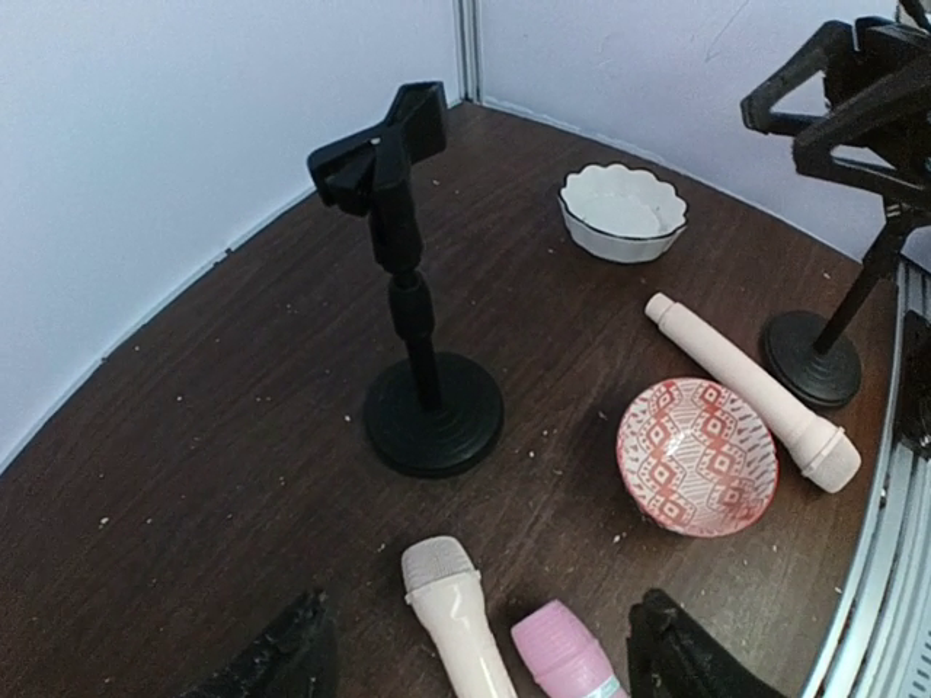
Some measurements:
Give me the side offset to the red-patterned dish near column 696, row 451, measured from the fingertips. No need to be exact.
right: 6 in
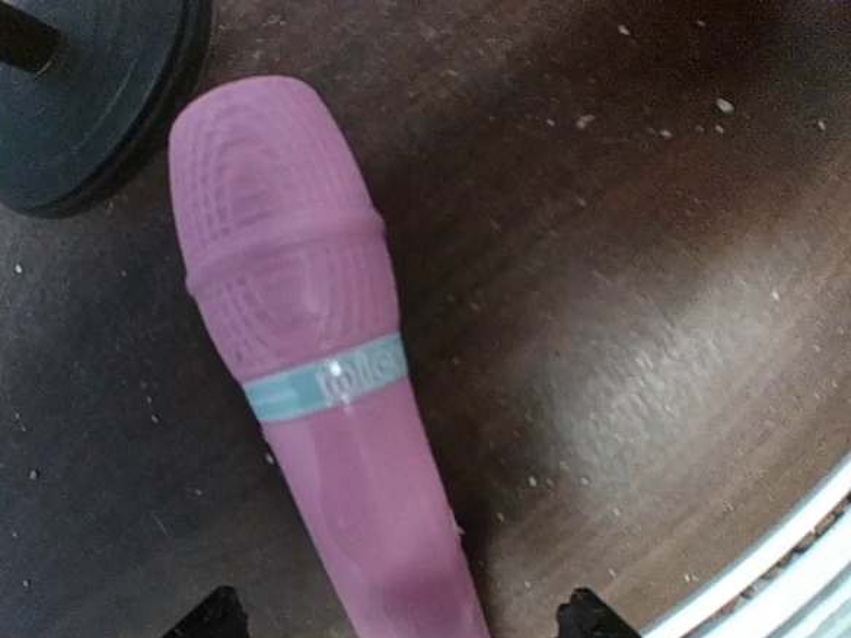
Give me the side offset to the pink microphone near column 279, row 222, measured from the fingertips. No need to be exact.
left: 1 in
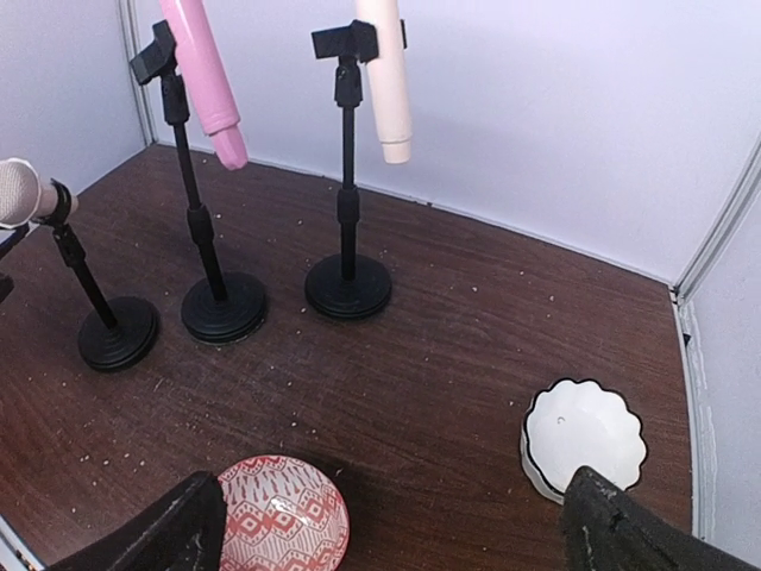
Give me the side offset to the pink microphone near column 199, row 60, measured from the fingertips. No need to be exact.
left: 6 in
